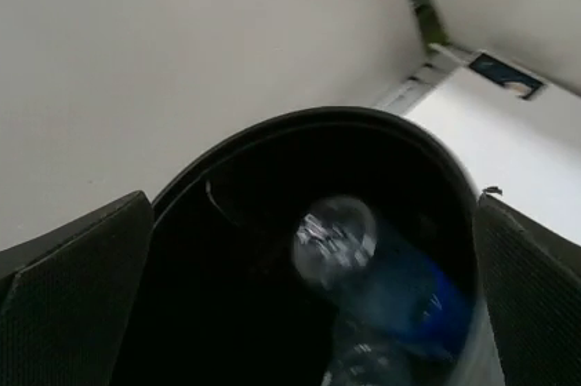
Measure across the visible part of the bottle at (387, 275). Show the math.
Physical size: about 6.7 cm
Edge pixels: (354, 316), (413, 246)
Size in the image = sqrt((413 - 354)^2 + (316 - 246)^2) = 92 px
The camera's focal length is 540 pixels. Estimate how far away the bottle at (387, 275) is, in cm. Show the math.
Distance from the camera = focal length * physical size / size in the image = 540 * 6.7 / 92 = 39.3 cm
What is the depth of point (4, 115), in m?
0.523
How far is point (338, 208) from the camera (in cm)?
38.8
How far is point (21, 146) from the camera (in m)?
0.547
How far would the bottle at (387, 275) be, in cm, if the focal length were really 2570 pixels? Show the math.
Distance from the camera = focal length * physical size / size in the image = 2570 * 6.7 / 92 = 187.2 cm
